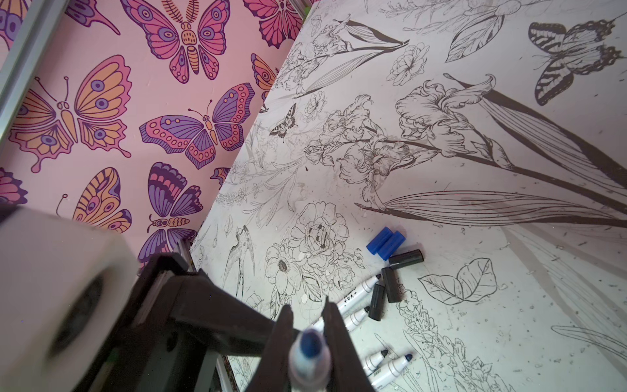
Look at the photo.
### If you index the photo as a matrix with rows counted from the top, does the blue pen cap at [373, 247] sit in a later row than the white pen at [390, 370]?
no

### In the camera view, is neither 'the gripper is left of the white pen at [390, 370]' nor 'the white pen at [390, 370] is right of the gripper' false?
yes

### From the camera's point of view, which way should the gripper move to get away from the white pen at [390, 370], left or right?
left

